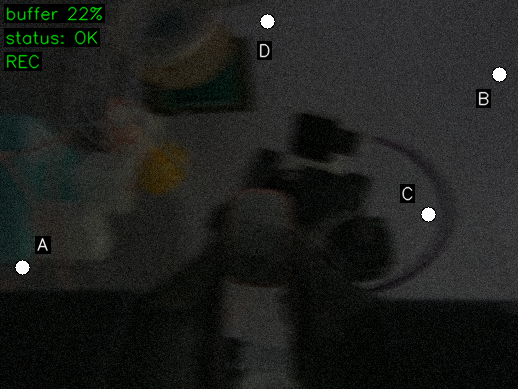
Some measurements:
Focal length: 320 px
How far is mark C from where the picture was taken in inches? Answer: Measured from the camera, mark C is 30.0 in away.
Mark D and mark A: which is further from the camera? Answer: Of mark D and mark A, the camera is farther from mark D.
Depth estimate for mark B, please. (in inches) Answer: Mark B has a depth from the camera of 29.8 in.
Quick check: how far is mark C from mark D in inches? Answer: From mark C to mark D it is 24.5 in.
